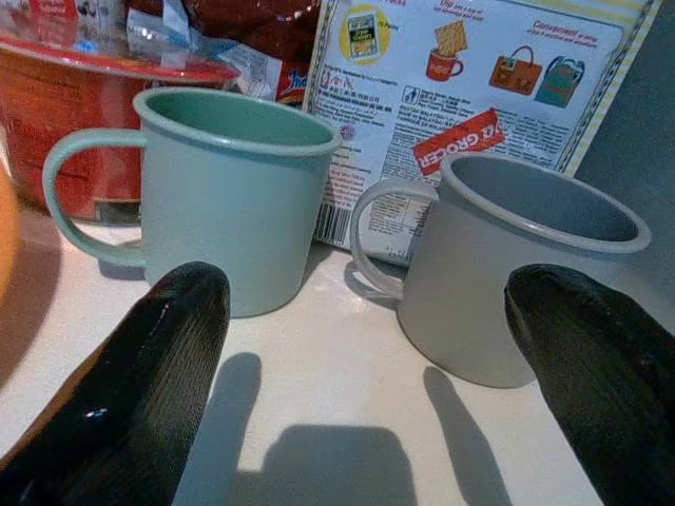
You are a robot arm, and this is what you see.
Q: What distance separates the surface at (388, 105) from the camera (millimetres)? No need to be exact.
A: 212 mm
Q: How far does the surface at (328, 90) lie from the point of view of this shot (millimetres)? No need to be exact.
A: 216 mm
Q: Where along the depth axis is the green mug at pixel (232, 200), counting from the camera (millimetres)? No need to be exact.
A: 156 mm
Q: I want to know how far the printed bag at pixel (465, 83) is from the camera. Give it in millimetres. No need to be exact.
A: 200 mm
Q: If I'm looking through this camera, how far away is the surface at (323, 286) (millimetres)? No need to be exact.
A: 227 mm
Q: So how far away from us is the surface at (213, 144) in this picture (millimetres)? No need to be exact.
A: 143 mm
